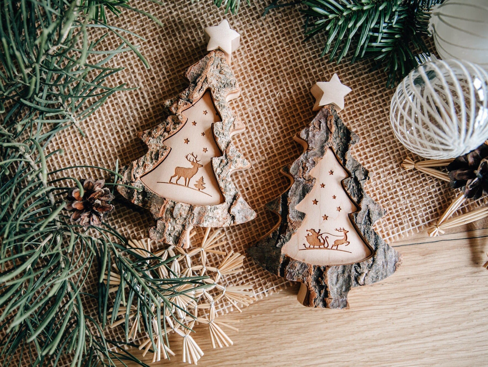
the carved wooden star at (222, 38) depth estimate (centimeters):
28.9
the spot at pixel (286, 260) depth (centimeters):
28.5
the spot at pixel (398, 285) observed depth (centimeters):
30.6
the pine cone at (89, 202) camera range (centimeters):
26.4
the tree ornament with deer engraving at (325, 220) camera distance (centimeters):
28.8
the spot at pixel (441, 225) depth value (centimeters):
30.0
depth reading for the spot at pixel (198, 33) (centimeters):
30.4
